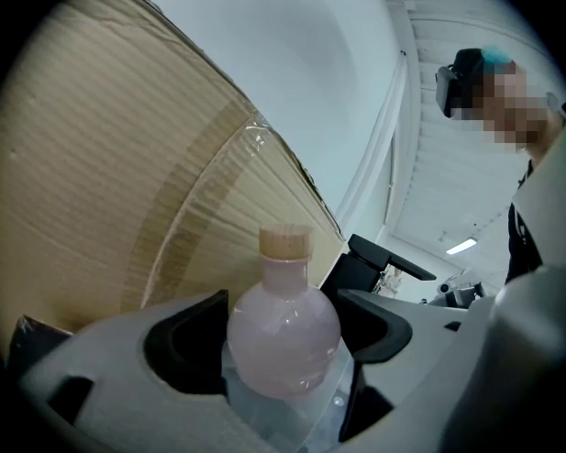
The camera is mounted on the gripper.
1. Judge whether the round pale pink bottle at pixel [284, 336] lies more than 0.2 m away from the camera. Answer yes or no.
No.
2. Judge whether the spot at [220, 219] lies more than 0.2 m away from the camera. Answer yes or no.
No.
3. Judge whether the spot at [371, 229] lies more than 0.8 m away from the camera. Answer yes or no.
Yes.
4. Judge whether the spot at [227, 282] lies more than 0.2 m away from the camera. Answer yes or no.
No.
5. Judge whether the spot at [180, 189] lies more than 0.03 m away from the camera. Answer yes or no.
Yes.
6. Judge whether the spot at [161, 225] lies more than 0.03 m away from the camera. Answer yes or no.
Yes.
